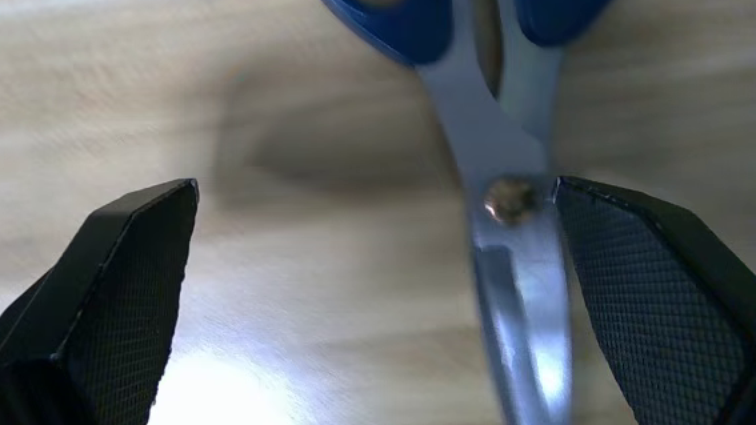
Prompt: Could you tell me the width of the pivot? Roughly is fine. Use a full sentence.
Response: The physical width of the pivot comes out to 0.01 metres.

Prompt: Tell me the distance from the viewpoint to the pivot. Roughly is fine. Use a full sentence.
Response: From where the picture was taken, the pivot is about 0.10 metres away.

